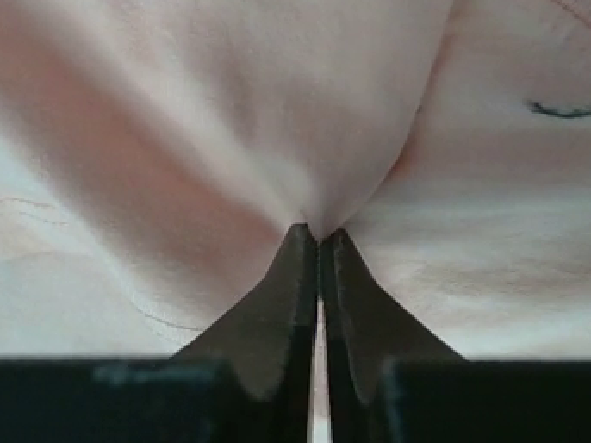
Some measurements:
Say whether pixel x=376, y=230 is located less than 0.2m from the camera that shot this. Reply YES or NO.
YES.
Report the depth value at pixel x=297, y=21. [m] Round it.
Around 0.12m.
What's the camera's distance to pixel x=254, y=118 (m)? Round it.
Around 0.13m.
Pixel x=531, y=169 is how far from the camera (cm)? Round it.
Around 12cm.
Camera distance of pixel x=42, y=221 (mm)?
Around 178mm.
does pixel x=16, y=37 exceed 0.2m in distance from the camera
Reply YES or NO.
NO.
